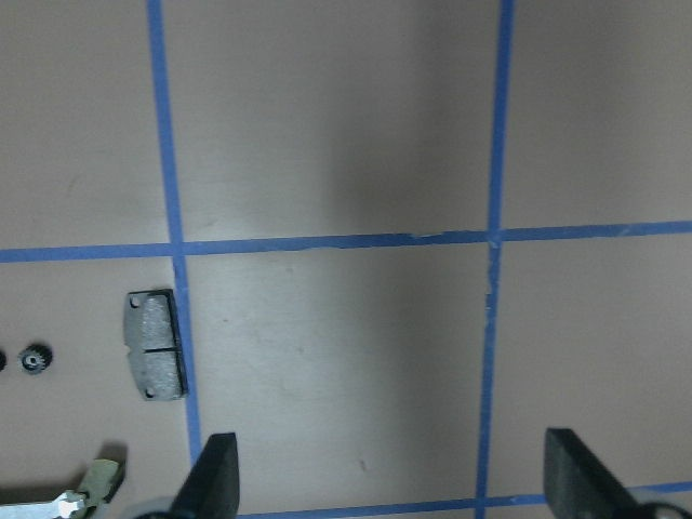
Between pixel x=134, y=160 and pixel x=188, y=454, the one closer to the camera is pixel x=134, y=160.
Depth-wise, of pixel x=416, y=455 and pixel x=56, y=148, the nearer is pixel x=56, y=148.
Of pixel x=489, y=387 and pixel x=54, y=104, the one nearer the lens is pixel x=54, y=104.
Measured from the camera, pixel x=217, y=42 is 34.5 cm away.
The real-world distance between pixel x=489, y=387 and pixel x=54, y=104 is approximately 39.3 cm.
